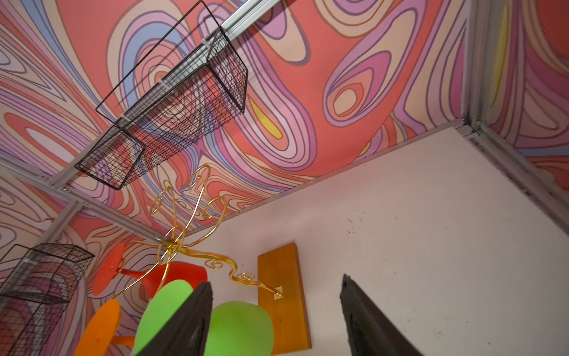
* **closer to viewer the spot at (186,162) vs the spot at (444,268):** spot at (444,268)
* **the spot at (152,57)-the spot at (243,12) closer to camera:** spot at (243,12)
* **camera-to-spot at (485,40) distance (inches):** 15.2
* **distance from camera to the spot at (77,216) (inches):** 28.8
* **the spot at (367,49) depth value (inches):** 16.7
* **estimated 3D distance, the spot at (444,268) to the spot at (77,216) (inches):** 43.2
